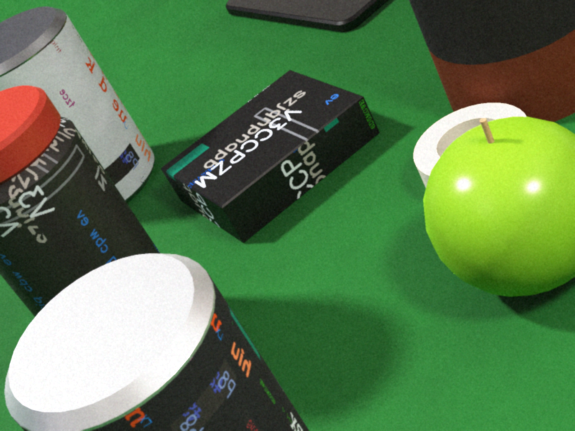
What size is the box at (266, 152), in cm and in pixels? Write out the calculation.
Actual span ≈ 10.3 cm
Endpoints: (195, 210), (345, 89)
Span in pixels = √((345 - 195)² + (210 - 89)²) = 193 px
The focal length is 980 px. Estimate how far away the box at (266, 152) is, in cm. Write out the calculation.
Distance = focal length × actual span / span in pixels = 980 × 10.3 / 193 = 52.3 cm
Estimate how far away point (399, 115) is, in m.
0.523
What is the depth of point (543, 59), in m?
0.442
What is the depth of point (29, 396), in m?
0.261
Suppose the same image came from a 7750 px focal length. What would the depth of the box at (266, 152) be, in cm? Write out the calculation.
Distance = focal length × actual span / span in pixels = 7750 × 10.3 / 193 = 413.6 cm
